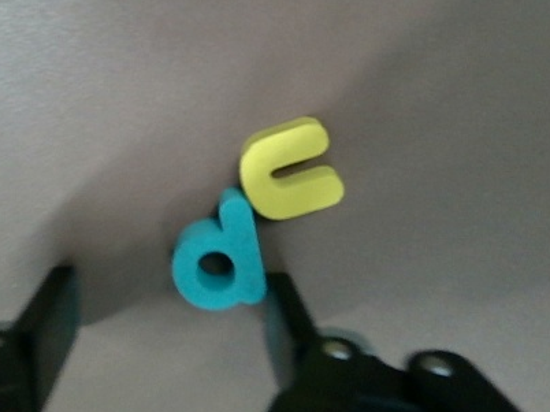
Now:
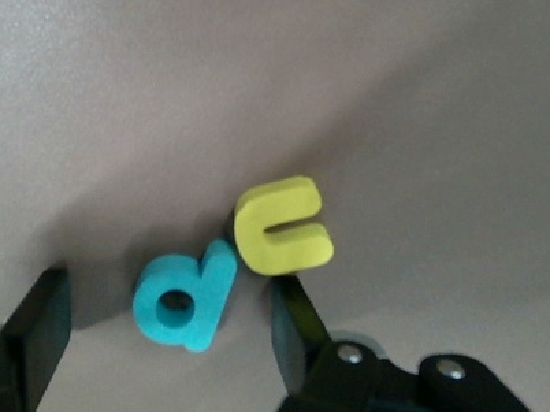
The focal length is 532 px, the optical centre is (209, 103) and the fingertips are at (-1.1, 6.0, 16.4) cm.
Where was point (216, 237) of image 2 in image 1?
[224, 187]
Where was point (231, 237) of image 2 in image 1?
[239, 183]
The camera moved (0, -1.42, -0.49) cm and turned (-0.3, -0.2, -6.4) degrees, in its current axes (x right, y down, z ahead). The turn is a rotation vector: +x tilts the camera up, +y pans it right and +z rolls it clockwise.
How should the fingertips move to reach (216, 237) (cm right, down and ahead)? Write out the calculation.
Match in image 1: (224, 187)
Lens distortion: small
With the camera's turn undone = (224, 187) rotated by (0.3, 0.2, 6.4) degrees = (217, 185)
Parallax in y = 185 − 237 = -52 px
Pixels from centre = 185 − 103 = 82 px
Depth = (focal length × move down − pixels from centre × move ahead) / parallax = (532 × (-1.42) − 82 × (-0.49)) / (-52) = (-755.44 − (-40.18)) / (-52) = -715.26 / (-52) = 13.8 cm
Right of the camera = (x − centre x) × depth / focal length = (216 − 209) × 13.8 / 532 = 0.2 cm
Down from the camera = (y − centre y) × depth / focal length = (237 − 103) × 13.8 / 532 = 3.5 cm
From the fingertips = (right, down, depth) − fingertips = (0.2, 3.5, 13.8) − (-1.1, 6.0, 16.4) = (1.3, -2.5, -2.6) cm
Between the fingers? no
